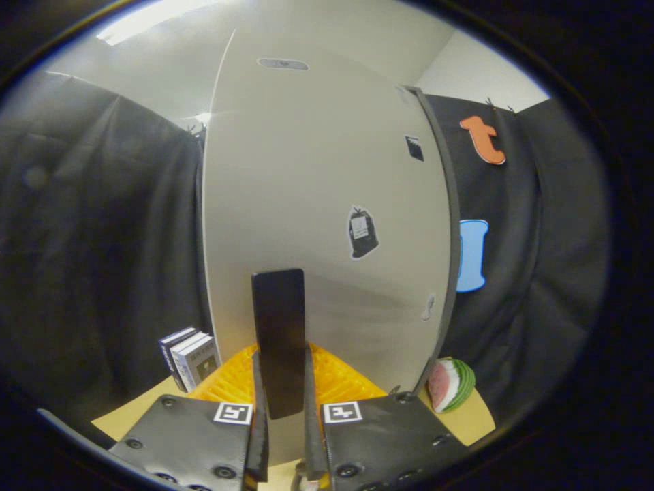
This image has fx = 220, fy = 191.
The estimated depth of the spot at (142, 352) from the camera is 20.0 in.
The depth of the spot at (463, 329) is 29.8 in.
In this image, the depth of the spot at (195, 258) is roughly 35.2 in.
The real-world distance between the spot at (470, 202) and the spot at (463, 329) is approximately 22.8 in.
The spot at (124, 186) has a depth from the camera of 20.7 in.
